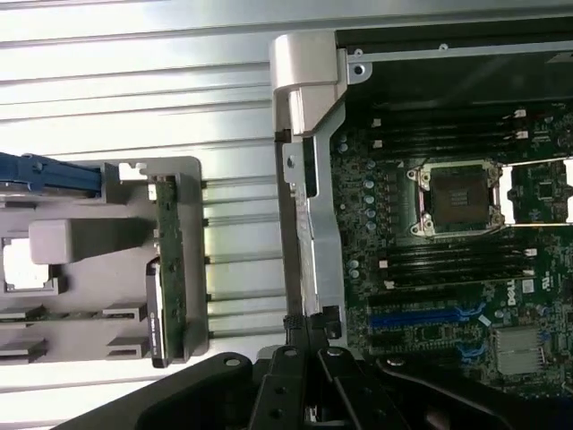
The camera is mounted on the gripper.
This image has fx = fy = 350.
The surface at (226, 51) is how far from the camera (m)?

0.366

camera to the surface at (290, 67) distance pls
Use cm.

20.3

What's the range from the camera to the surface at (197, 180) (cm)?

36.5

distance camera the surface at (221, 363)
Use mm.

99

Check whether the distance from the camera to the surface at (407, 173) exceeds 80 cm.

no

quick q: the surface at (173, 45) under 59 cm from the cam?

yes

